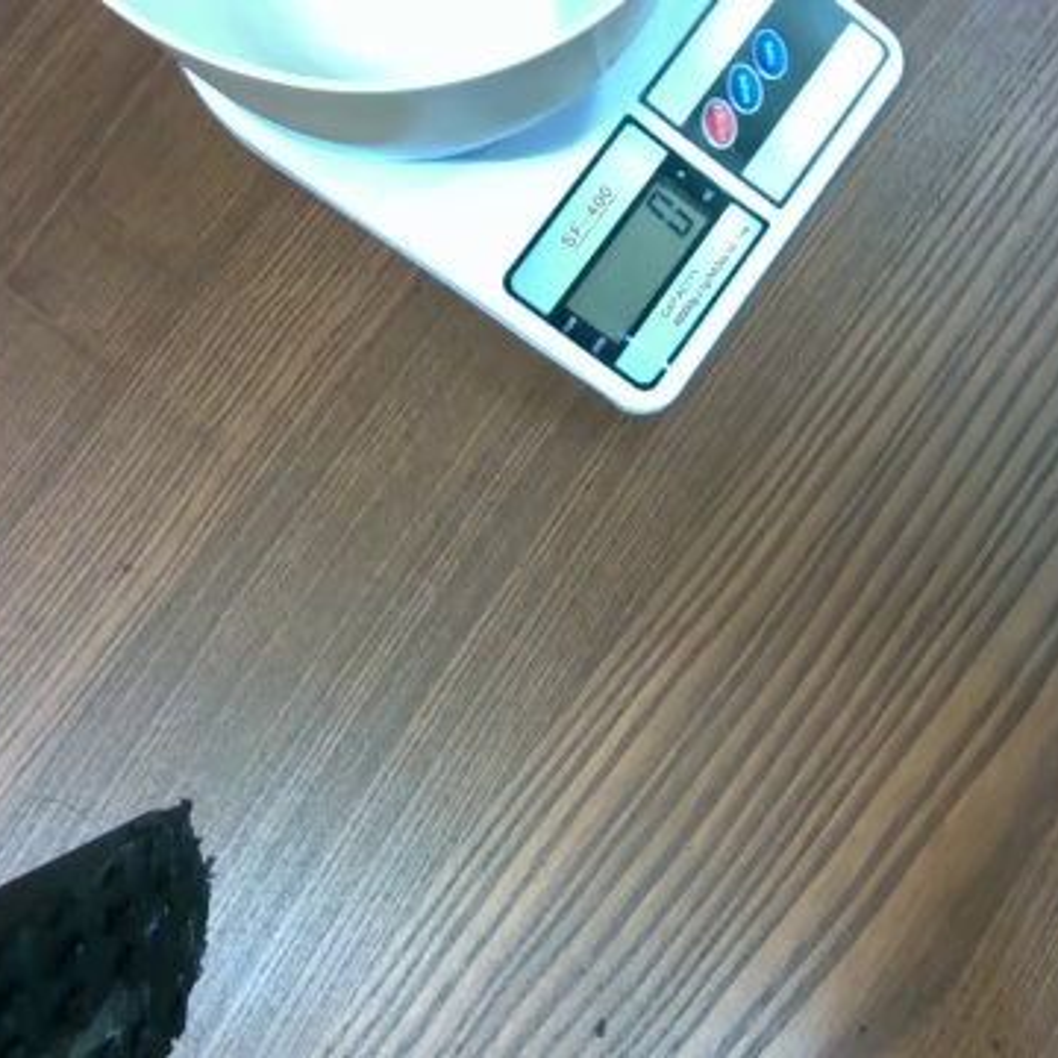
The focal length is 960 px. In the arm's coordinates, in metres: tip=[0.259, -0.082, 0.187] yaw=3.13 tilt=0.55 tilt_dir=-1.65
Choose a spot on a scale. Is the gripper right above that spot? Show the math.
Scale: at (603, 224)
Spot straight below the gripper: (638, 701)
Error right in the image ~ -0.013 m
Error up in the image ~ 0.144 m
Image right, in the arm's axes = (cos(yaw), sin(yaw)) = (cos(3.13), sin(3.13)) = (-1.000, 0.012)
Image up, in the arm's axes = (-sin(yaw), cos(yaw)) = (-0.012, -1.000)
Move = error right * image right + error up * image up = -0.013 * (-1.000, 0.012) + 0.144 * (-0.012, -1.000) = (0.011, -0.144) m
Goal = tip + move = (0.259, -0.082) + (0.011, -0.144) = (0.270, -0.226) m
Length of the move = sqrt(0.011**2 + (-0.144)**2) = 0.144 m
Lined up (within 0.02 m)? 0.144 >= 0.02, so no
